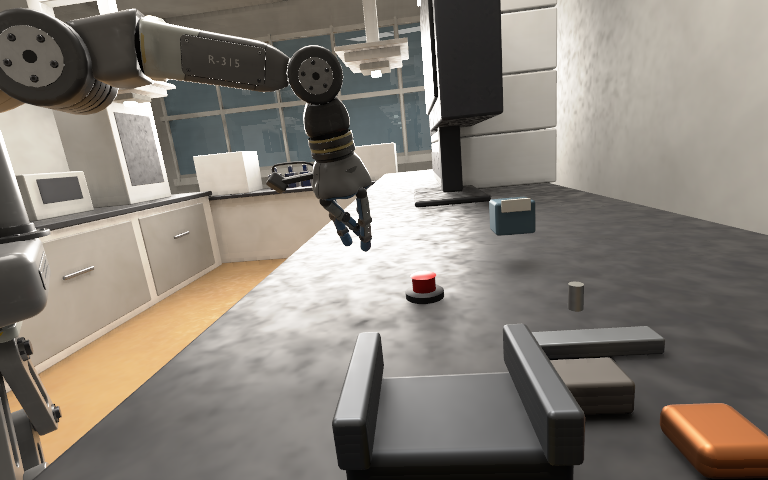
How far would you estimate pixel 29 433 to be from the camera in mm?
576

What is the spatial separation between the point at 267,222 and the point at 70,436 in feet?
9.61

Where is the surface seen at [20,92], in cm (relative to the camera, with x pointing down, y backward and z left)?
(-14.3, -36.3, 35.4)

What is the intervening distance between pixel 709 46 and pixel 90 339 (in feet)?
12.40

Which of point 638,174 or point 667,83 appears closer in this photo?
point 667,83

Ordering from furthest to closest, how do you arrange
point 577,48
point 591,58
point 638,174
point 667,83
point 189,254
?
point 189,254, point 577,48, point 591,58, point 638,174, point 667,83

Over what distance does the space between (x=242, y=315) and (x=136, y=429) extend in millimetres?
248

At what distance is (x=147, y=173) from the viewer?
3.62 meters

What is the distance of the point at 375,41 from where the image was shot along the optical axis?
9.192ft

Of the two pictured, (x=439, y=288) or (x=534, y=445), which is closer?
(x=534, y=445)

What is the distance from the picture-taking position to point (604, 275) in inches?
23.55

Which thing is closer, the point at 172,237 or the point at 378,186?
the point at 378,186

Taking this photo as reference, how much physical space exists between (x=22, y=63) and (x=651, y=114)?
202.1 cm

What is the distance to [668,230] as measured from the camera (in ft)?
2.67

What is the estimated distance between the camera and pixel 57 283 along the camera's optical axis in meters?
2.46

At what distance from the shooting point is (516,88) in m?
1.77

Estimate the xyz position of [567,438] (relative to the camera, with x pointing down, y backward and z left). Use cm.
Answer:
(10.7, -20.2, -9.9)

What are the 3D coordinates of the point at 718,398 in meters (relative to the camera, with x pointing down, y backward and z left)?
(0.131, -0.310, -0.277)

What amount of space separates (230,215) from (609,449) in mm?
4634

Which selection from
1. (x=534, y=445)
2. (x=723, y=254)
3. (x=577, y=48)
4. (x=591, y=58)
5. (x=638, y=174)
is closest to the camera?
(x=534, y=445)

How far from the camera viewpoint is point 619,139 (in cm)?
190.4

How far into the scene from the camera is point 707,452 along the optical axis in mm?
236

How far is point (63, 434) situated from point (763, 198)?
2.89 metres
